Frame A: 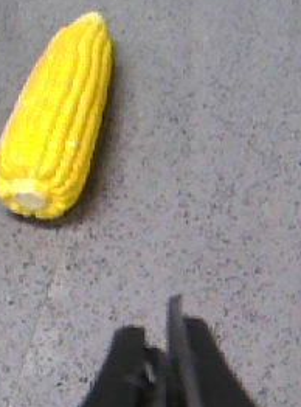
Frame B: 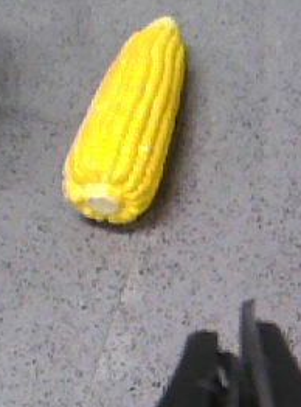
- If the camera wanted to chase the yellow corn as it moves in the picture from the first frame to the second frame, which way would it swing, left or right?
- Right
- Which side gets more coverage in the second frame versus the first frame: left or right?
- Left
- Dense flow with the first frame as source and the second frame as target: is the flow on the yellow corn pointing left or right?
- Right
